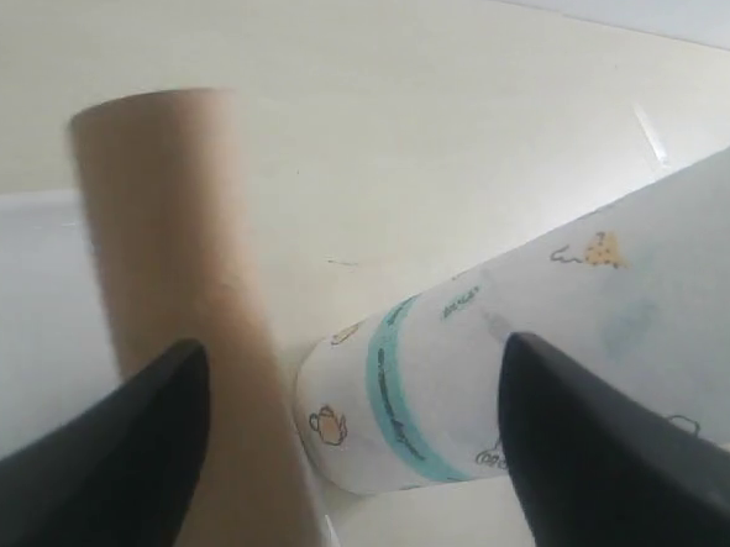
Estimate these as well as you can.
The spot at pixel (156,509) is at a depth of 9 centimeters.
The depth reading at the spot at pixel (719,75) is 95 centimeters.
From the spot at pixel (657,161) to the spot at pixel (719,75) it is 40 centimeters.
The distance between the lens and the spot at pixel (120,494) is 8 centimeters.
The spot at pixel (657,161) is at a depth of 68 centimeters.
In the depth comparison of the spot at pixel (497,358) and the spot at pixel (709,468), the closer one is the spot at pixel (709,468).
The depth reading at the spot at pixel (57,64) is 30 centimeters.
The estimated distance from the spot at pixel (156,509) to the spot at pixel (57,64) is 27 centimeters.
